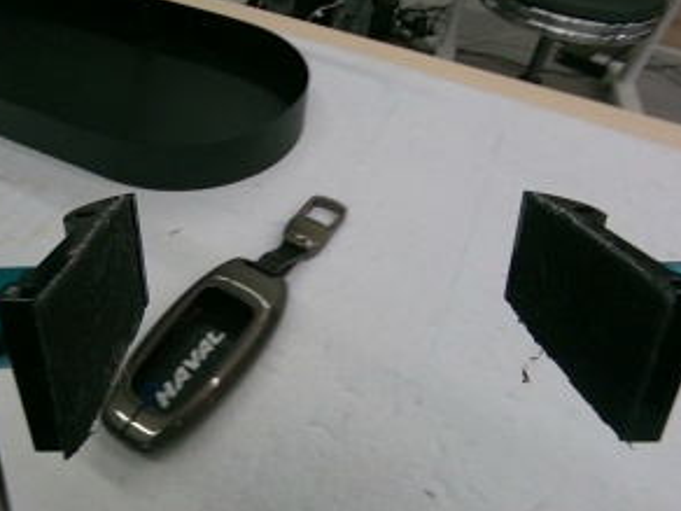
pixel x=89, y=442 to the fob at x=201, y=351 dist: 5.0 cm
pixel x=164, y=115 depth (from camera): 30.8 cm
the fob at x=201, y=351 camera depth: 19.1 cm
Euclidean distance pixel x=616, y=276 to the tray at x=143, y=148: 21.8 cm
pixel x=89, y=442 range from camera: 16.9 cm
